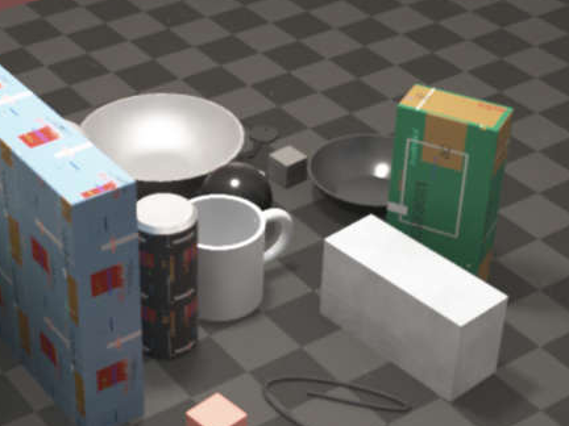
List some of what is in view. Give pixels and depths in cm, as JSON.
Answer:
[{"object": "can", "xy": [167, 276], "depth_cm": 102.1}, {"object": "box", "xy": [32, 226], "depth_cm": 94.4}, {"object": "block", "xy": [287, 167], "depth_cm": 127.3}, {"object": "bowl", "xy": [354, 172], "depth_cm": 130.3}]

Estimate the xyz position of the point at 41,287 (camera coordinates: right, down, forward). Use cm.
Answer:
(-17.9, 5.5, 96.9)

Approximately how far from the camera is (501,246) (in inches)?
48.10

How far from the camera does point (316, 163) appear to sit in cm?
127.8

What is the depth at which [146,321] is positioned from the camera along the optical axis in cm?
105.0

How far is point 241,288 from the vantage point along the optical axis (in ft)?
3.632

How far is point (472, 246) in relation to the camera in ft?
3.676

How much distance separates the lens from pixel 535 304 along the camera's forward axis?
115.4 cm

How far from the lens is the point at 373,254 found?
1075 mm

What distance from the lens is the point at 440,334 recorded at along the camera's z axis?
1.026 m

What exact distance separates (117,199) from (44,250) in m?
0.081

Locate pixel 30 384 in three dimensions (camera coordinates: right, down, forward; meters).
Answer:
(-0.201, 0.137, 1.045)
